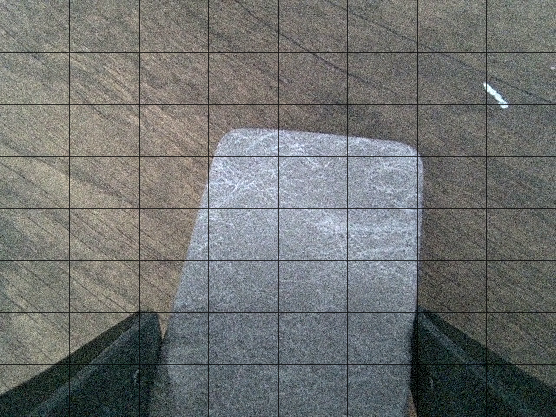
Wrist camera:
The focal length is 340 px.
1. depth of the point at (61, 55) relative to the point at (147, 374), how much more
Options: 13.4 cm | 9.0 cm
9.0 cm
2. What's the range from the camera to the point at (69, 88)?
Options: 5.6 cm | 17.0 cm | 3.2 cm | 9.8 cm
17.0 cm
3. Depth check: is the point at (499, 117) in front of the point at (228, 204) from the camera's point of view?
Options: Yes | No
No
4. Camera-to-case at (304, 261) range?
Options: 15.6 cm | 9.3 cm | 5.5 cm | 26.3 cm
9.3 cm
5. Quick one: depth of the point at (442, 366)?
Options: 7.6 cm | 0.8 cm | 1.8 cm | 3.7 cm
7.6 cm
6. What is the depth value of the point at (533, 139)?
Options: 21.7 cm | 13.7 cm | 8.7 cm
13.7 cm
